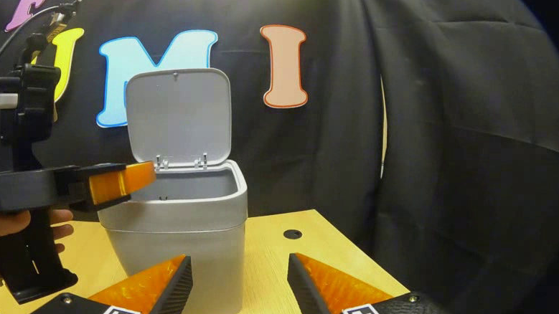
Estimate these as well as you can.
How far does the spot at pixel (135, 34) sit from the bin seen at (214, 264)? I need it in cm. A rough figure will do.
About 66 centimeters.
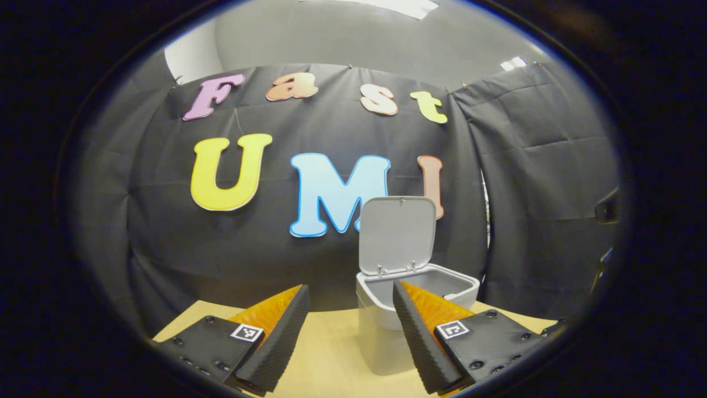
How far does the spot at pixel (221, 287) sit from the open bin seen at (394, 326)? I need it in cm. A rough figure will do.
About 67 centimeters.
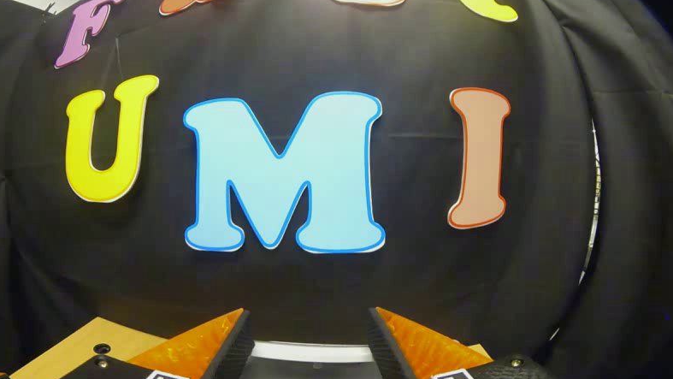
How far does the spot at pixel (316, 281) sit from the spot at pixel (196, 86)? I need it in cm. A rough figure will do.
About 46 centimeters.
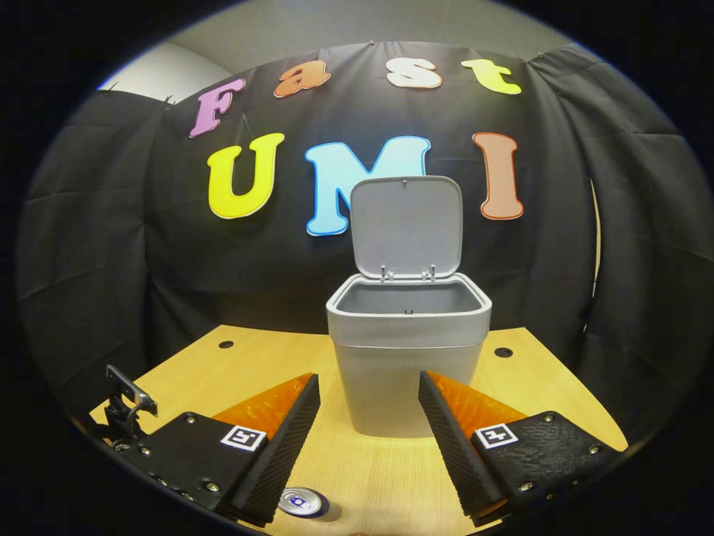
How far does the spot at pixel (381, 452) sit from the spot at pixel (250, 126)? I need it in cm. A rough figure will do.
About 103 centimeters.
